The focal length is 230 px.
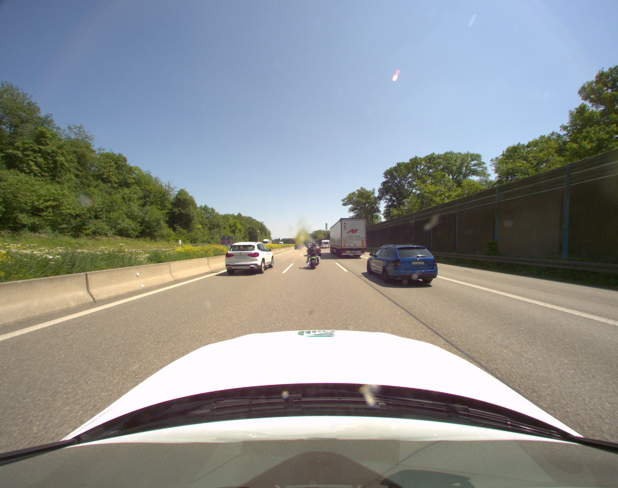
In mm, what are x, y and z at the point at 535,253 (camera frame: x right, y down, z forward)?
(11574, 539, 12041)

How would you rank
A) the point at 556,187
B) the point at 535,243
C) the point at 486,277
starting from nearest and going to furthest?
the point at 486,277
the point at 556,187
the point at 535,243

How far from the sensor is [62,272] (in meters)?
6.11

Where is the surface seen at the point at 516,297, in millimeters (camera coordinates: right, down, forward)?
(5512, 1469, 6283)

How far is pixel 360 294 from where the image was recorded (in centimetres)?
673

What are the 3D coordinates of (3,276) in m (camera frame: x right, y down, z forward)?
(-6.49, 0.69, 4.85)

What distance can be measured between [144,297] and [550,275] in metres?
15.7

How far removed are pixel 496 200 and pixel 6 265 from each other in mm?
21087

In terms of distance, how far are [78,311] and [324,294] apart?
6123mm

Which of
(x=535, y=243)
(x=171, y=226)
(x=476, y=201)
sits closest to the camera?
(x=535, y=243)

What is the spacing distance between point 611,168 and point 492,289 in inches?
301

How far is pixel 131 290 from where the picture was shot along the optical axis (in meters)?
7.47

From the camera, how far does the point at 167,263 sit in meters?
9.69

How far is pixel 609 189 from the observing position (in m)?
9.08

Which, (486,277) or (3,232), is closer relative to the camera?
(486,277)

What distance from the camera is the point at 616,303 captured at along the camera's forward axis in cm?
558

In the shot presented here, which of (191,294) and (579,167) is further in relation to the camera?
(579,167)

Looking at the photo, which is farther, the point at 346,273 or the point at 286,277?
the point at 346,273

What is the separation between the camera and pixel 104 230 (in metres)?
35.4

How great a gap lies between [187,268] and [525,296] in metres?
12.8

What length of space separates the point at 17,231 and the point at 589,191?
47.5m

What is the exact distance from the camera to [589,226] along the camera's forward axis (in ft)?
31.8

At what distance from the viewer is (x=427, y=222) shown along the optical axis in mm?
23646
